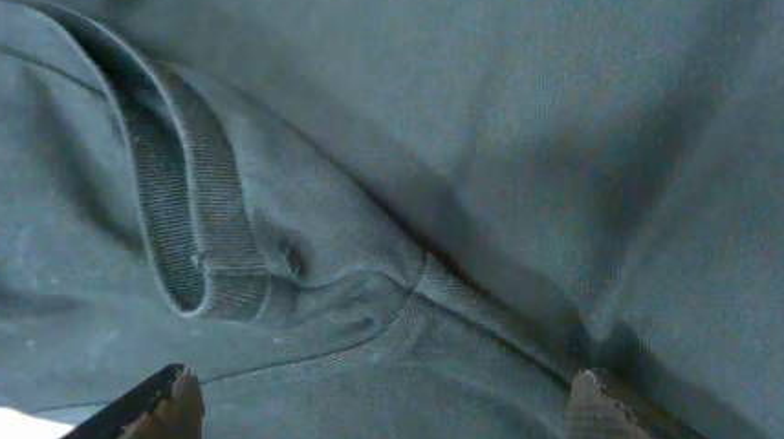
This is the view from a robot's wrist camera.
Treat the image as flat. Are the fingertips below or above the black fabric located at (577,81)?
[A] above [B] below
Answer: [B]
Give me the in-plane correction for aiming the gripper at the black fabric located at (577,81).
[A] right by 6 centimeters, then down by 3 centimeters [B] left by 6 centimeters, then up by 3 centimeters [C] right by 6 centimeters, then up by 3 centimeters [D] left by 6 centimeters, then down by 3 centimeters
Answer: [C]
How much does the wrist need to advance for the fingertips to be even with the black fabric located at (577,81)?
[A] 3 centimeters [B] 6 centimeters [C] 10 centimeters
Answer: [C]
